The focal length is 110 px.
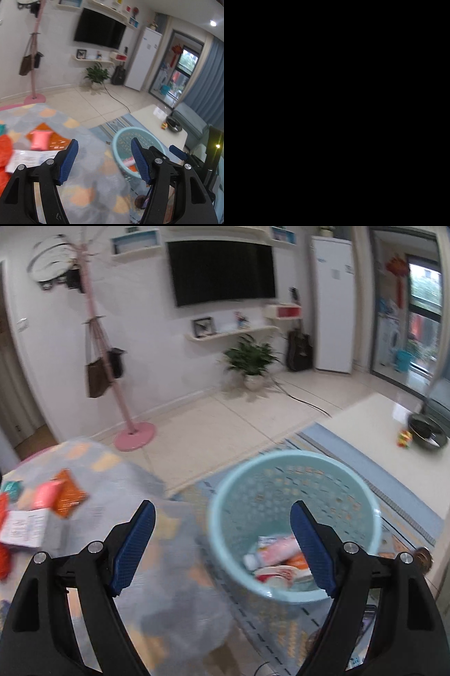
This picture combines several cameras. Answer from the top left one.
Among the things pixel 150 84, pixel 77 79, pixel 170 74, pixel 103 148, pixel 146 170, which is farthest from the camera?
pixel 170 74

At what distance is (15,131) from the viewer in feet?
0.648

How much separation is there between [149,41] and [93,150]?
264.4 centimetres

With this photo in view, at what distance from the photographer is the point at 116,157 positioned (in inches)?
13.85

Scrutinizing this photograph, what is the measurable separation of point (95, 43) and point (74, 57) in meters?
0.455

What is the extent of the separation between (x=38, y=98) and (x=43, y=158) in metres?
1.563

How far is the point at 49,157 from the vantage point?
0.545ft

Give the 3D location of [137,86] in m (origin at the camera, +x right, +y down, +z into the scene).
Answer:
(0.696, -0.672, 2.703)

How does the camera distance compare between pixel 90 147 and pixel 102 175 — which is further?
pixel 90 147

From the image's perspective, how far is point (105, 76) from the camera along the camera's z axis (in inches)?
76.08

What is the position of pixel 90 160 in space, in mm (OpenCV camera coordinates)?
(-51, 114, 230)

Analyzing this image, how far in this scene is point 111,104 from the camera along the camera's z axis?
6.119 ft

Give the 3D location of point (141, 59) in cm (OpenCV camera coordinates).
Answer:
(72.5, -125.7, 228.1)

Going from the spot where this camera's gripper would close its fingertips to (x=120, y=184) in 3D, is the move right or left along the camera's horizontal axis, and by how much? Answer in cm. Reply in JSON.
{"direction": "right", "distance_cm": 3.1}

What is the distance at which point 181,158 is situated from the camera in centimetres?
19.5

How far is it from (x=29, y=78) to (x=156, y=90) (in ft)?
12.129

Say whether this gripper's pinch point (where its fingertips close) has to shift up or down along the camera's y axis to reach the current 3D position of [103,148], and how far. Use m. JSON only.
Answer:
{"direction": "down", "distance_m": 0.059}

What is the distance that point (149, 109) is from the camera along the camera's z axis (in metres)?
1.289

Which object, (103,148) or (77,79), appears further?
(77,79)

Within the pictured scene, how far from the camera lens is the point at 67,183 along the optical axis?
171mm

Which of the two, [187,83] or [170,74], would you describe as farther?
[170,74]

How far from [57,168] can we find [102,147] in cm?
20.9

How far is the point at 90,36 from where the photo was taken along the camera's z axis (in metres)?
1.423

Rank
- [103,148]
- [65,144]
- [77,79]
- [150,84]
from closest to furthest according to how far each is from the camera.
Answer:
[65,144] → [103,148] → [77,79] → [150,84]

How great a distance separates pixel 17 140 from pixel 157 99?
3179mm

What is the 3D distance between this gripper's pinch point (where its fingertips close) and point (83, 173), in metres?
0.133

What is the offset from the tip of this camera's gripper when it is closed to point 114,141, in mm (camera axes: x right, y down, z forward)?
(18, 80, 276)
